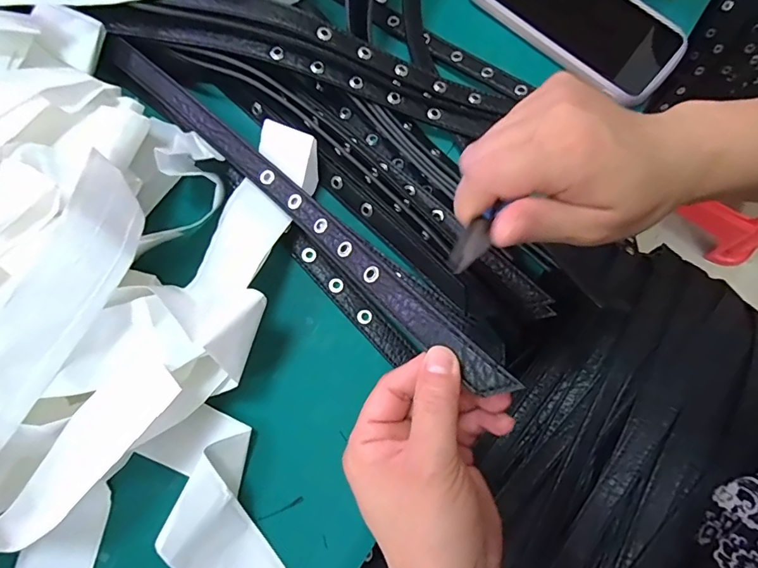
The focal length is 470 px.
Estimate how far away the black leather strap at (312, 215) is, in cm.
29.3
